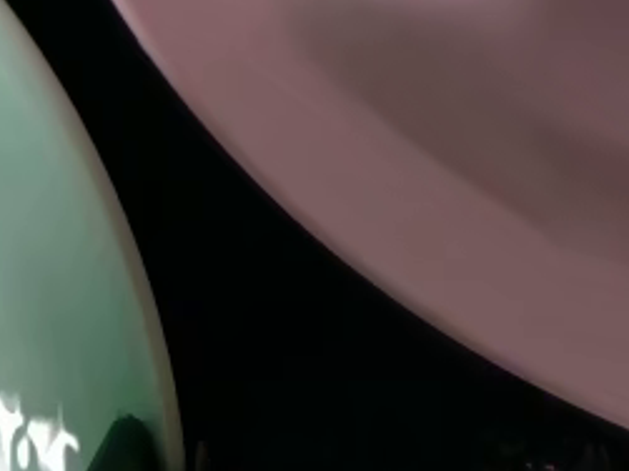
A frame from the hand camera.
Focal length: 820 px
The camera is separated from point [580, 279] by 8.7 centimeters.
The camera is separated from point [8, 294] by 9.6 centimeters.
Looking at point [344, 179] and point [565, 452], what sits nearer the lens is point [344, 179].
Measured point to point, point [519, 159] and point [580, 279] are 1.3 centimeters apart.
